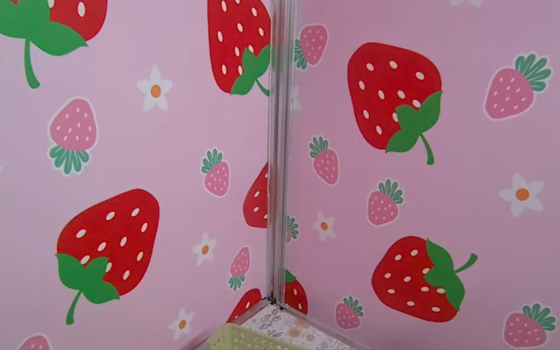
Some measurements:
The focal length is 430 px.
Q: Which of the spot at (x=311, y=302) and the spot at (x=392, y=236) is at the greater distance from the camera?
A: The spot at (x=311, y=302)
Q: What is the depth value of the spot at (x=368, y=16) (cm)?
A: 76.0 centimeters
Q: Please tell me the depth of the spot at (x=262, y=141) as seen from the camera. (Unit: cm)
A: 91.8 centimeters
Q: What's the camera depth reading for the spot at (x=22, y=175) (cm)?
A: 56.4 centimeters
Q: What is the distance between the camera and the spot at (x=88, y=311) (cm)?
A: 66.9 centimeters
Q: What's the distance from my viewpoint to the spot at (x=400, y=158) (cm)?
A: 77.3 centimeters
Q: What is the Euclidean distance between the spot at (x=88, y=311) and the spot at (x=400, y=158) (cm)?
A: 57.9 centimeters
